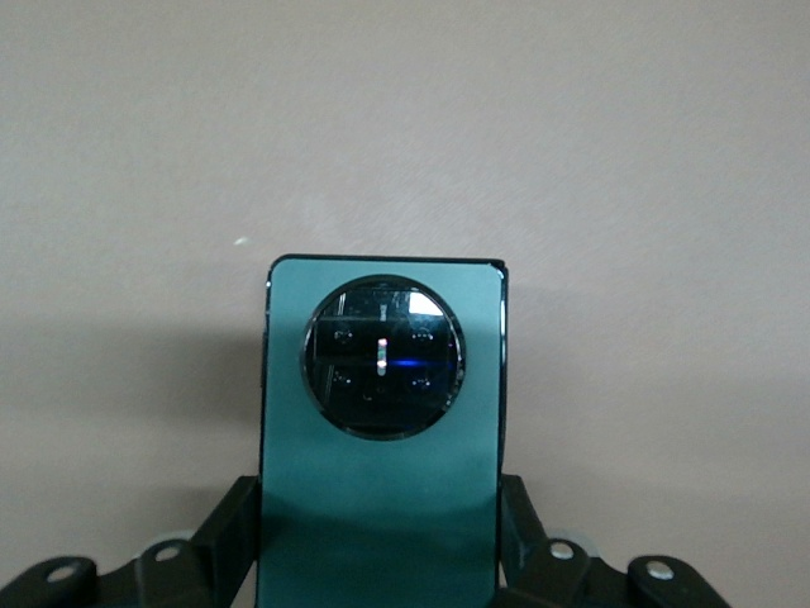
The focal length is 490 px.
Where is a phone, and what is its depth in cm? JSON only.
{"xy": [384, 385], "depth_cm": 13.4}
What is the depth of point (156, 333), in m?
0.170
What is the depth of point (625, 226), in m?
0.184
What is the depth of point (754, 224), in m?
0.189
